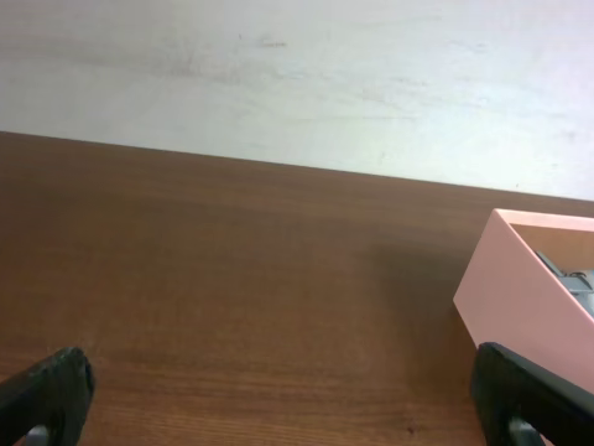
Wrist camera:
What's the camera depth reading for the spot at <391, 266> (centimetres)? 42.7 centimetres
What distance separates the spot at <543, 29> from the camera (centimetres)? 53.0 centimetres
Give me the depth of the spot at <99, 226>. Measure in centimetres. 42.4 centimetres
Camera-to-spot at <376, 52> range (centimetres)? 54.8 centimetres
